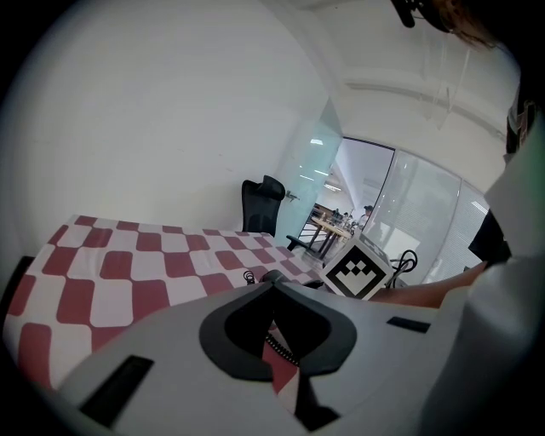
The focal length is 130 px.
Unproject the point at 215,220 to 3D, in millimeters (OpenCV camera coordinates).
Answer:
(-495, 12, 1058)

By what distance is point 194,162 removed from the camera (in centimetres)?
75.1

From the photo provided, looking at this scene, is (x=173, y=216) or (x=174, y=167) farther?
(x=173, y=216)

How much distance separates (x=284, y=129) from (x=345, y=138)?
141.7 centimetres

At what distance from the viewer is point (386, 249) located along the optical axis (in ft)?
4.689

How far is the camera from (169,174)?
66.6 cm

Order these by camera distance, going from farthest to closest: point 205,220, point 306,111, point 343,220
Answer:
point 343,220, point 306,111, point 205,220

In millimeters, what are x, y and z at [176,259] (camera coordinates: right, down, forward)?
(-230, 97, 257)

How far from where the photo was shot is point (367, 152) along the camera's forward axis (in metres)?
1.829

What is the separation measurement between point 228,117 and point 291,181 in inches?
37.22

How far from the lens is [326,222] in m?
2.858

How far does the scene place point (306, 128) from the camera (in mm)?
1283

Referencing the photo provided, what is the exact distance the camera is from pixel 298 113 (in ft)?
3.658

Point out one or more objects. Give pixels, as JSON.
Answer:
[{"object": "coiled cord", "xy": [279, 347]}]

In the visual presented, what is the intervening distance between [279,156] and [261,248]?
106.2 cm

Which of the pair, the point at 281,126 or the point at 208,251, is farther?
the point at 281,126

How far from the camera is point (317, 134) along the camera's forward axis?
1395 millimetres

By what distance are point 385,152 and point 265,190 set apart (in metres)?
2.108
